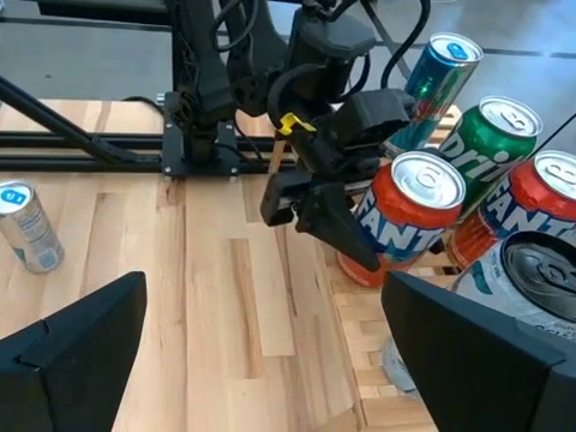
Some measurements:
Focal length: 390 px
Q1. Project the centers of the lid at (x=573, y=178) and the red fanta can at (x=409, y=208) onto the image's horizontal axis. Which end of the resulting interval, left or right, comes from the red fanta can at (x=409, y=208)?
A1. Left

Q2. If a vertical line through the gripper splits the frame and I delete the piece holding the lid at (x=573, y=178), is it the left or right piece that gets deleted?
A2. Right

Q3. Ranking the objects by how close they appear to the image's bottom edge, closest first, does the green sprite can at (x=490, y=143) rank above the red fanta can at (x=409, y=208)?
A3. No

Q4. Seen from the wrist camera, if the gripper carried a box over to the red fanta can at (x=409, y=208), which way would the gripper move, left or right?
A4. Right

